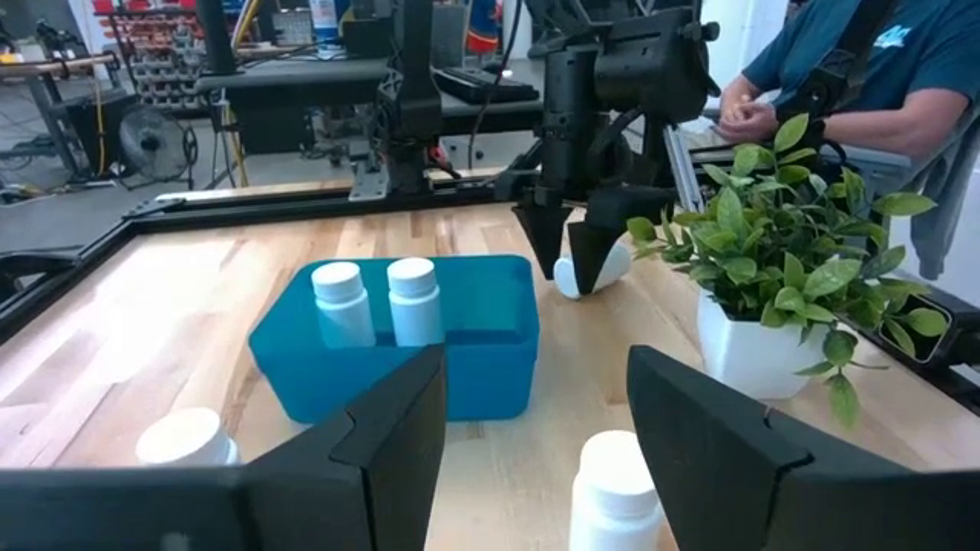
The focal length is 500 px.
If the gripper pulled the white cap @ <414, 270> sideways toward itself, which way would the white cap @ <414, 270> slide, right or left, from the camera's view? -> Right.
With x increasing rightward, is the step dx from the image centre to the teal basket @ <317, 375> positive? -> No.
